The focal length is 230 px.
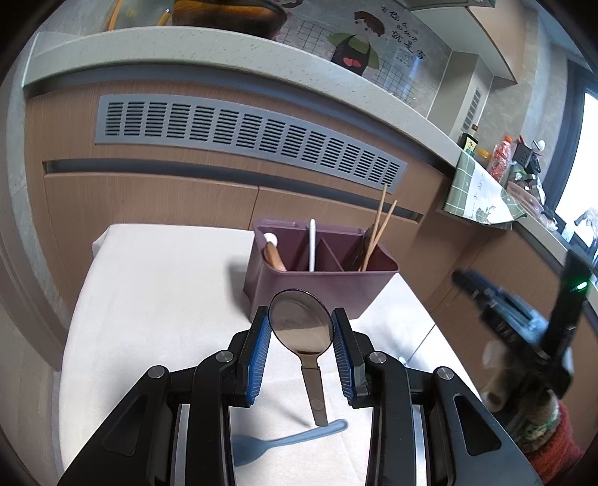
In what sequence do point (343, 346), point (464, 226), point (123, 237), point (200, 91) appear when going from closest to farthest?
1. point (343, 346)
2. point (200, 91)
3. point (123, 237)
4. point (464, 226)

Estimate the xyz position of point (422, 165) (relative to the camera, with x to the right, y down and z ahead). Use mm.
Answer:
(284, -202, 451)

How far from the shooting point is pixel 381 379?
67 millimetres

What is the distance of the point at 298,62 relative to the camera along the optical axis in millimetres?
242

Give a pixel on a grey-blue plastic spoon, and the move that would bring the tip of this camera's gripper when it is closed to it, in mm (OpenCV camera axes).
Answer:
[284, 441], offset (-15, 150, 38)

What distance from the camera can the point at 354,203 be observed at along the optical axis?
0.479 metres

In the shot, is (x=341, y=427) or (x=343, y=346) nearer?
(x=343, y=346)

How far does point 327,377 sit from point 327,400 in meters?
0.033

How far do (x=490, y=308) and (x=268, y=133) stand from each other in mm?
362

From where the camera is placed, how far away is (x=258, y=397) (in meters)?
0.202

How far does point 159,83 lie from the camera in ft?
0.705

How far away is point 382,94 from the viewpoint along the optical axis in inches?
11.88

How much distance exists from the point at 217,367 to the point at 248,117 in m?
0.338

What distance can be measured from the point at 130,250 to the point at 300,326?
0.314 meters

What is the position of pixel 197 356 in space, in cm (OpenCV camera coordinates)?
(-11.1, 11.3, 21.4)

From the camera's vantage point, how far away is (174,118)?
0.849ft

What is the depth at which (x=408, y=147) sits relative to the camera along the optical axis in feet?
1.359

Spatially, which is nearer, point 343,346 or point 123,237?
point 343,346
